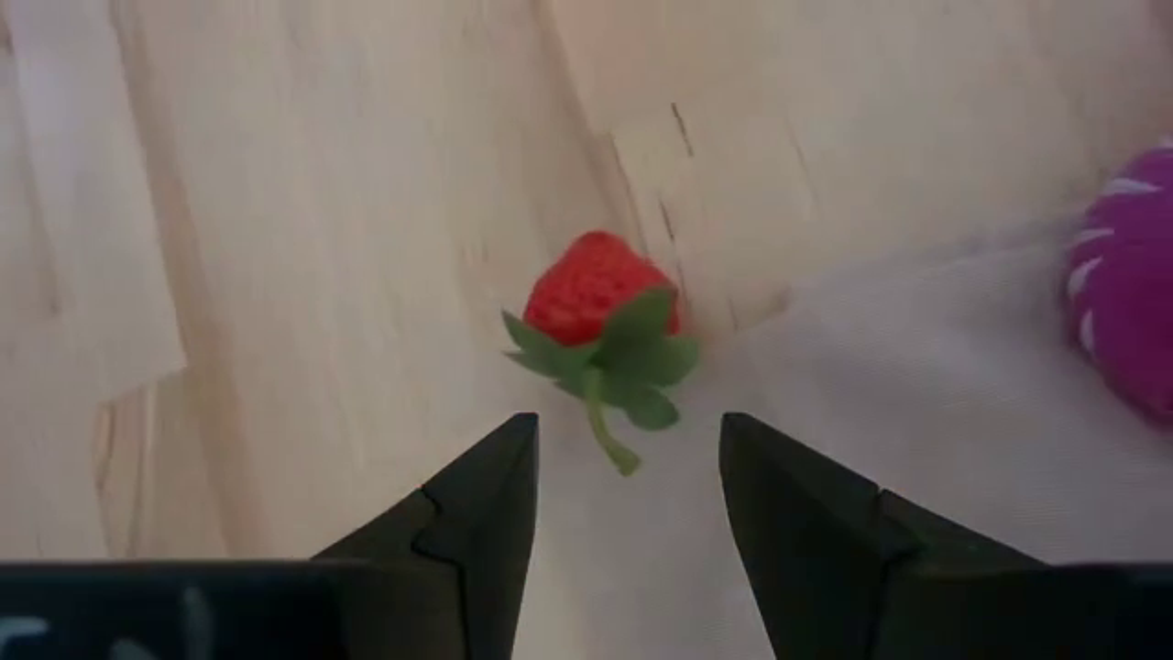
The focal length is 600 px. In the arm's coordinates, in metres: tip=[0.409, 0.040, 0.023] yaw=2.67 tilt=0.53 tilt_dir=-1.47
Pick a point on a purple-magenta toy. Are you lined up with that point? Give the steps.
Purple-magenta toy: pixel (1128, 275)
Spot straight below the gripper: (664, 426)
Error right in the picture ≈ 0.076 m
Error up in the picture ≈ 0.027 m
Picture right, in the arm's axes = (cos(yaw), sin(yaw)) = (cos(2.67), sin(2.67)) = (-0.891, 0.454)
Picture up, in the arm's axes = (-sin(yaw), cos(yaw)) = (-0.454, -0.891)
Move = error right × picture right + error up × picture up = 0.076 × (-0.891, 0.454) + 0.027 × (-0.454, -0.891) = (-0.080, 0.010) m
Target = tip + move = (0.409, 0.040) + (-0.080, 0.010) = (0.329, 0.050) m
Length of the move = √((-0.080)² + 0.010²) = 0.081 m
Lined up (within 0.02 m)? 0.081 ≥ 0.02, so no
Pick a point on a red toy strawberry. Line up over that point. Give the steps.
Red toy strawberry: pixel (591, 294)
Spot straight below the gripper: (664, 426)
Error right in the picture ≈ -0.009 m
Error up in the picture ≈ 0.027 m
Picture right, in the arm's axes = (cos(yaw), sin(yaw)) = (cos(2.67), sin(2.67)) = (-0.891, 0.454)
Picture up, in the arm's axes = (-sin(yaw), cos(yaw)) = (-0.454, -0.891)
Move = error right × picture right + error up × picture up = -0.009 × (-0.891, 0.454) + 0.027 × (-0.454, -0.891) = (-0.004, -0.028) m
Target = tip + move = (0.409, 0.040) + (-0.004, -0.028) = (0.405, 0.012) m
Length of the move = √((-0.004)² + (-0.028)²) = 0.028 m
Already lined up (within 0.02 m)? 0.028 ≥ 0.02, so no
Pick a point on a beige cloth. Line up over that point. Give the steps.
Beige cloth: pixel (953, 422)
Spot straight below the gripper: (664, 426)
Error right in the picture ≈ 0.056 m
Error up in the picture ≈ 0.002 m
Picture right, in the arm's axes = (cos(yaw), sin(yaw)) = (cos(2.67), sin(2.67)) = (-0.891, 0.454)
Picture up, in the arm's axes = (-sin(yaw), cos(yaw)) = (-0.454, -0.891)
Move = error right × picture right + error up × picture up = 0.056 × (-0.891, 0.454) + 0.002 × (-0.454, -0.891) = (-0.051, 0.024) m
Target = tip + move = (0.409, 0.040) + (-0.051, 0.024) = (0.358, 0.064) m
Length of the move = √((-0.051)² + 0.024²) = 0.056 m
Already lined up (within 0.02 m)? 0.056 ≥ 0.02, so no
